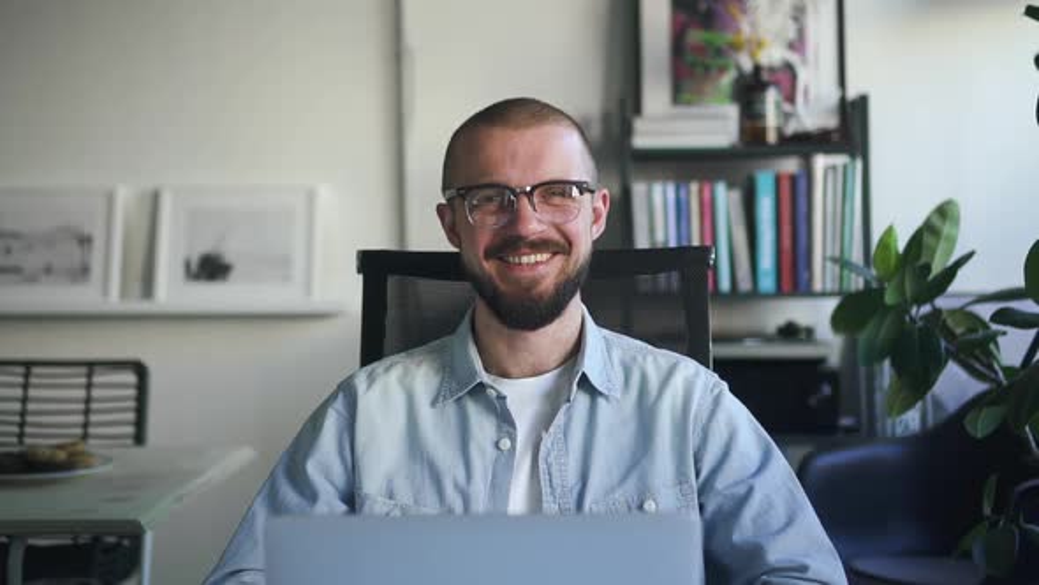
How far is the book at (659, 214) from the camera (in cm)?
278.5
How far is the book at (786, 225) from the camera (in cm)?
277.1
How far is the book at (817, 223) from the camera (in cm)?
275.8
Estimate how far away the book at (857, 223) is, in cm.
275.4
